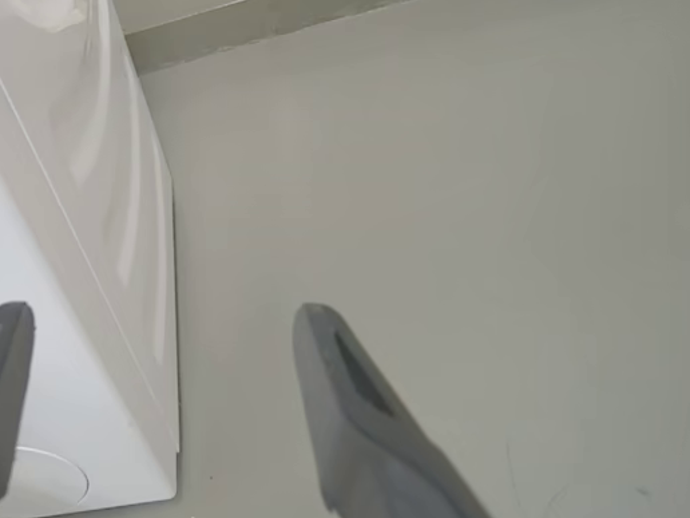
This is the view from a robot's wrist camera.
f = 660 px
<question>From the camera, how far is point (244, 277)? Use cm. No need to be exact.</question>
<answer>Point (244, 277) sits about 64cm away.</answer>
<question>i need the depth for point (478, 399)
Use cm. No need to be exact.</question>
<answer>About 53cm from the camera.</answer>
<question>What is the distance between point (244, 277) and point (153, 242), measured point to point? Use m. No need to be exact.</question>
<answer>0.12m</answer>
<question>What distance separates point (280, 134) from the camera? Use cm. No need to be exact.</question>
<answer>That's 79cm.</answer>
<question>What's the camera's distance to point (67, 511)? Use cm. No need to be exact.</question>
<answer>The camera is 47cm from point (67, 511).</answer>
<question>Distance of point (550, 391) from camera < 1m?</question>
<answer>Yep</answer>
